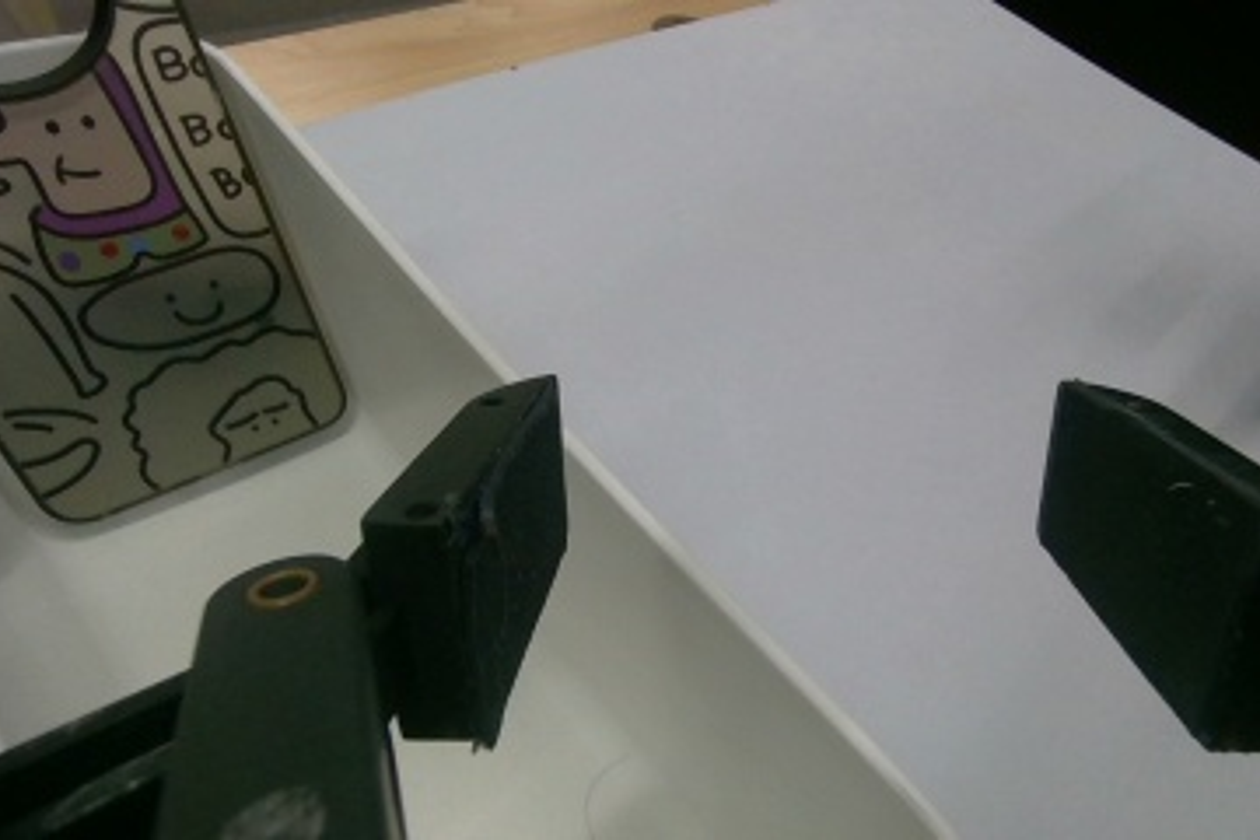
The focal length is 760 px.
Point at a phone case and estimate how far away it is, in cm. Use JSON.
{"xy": [145, 299], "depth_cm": 19.7}
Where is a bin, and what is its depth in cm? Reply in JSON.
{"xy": [652, 526], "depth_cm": 14.3}
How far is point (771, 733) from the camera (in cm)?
14.5
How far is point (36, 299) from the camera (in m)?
0.18
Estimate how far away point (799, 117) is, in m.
0.43
